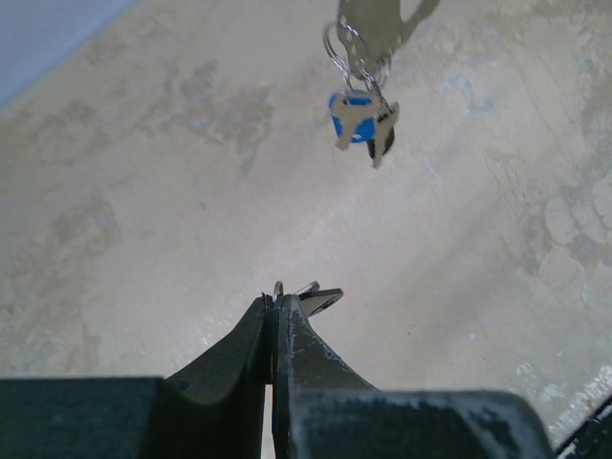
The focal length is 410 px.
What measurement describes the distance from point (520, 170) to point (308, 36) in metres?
0.286

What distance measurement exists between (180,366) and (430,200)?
285 millimetres

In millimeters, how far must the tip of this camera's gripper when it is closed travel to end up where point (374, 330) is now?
234

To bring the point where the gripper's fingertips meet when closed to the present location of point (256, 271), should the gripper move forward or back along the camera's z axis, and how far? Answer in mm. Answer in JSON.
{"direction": "forward", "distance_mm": 254}

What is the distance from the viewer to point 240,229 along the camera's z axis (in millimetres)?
421

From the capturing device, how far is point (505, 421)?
0.032 metres

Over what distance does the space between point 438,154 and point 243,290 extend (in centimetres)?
23.4

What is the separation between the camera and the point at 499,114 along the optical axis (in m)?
0.411

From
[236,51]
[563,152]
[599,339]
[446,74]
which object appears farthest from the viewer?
[236,51]

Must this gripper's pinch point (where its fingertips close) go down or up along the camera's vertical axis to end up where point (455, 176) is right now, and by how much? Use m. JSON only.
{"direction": "up", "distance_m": 0.077}

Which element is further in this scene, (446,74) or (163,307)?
(446,74)

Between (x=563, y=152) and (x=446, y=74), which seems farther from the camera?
(x=446, y=74)

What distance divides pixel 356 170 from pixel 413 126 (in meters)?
0.075

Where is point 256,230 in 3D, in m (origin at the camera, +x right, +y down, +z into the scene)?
(-0.050, 0.002, 0.417)

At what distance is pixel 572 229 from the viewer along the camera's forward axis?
360mm

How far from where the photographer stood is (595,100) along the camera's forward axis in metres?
0.397

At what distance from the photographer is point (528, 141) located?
15.57 inches

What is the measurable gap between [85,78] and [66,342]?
13.64 inches

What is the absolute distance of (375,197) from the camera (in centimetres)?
40.5

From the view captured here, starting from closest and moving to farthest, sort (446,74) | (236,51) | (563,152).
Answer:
(563,152) < (446,74) < (236,51)

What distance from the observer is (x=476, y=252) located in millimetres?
368

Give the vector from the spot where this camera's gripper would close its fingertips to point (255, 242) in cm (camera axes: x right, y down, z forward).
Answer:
(-4.1, -1.3, 26.5)

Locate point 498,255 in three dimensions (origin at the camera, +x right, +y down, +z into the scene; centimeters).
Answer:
(17.0, 2.3, 36.4)

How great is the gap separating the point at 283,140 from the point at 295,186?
60mm

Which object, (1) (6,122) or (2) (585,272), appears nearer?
(2) (585,272)

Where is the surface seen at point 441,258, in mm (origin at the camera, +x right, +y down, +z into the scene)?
(122, 26, 372)

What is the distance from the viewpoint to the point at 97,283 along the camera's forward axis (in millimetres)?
431
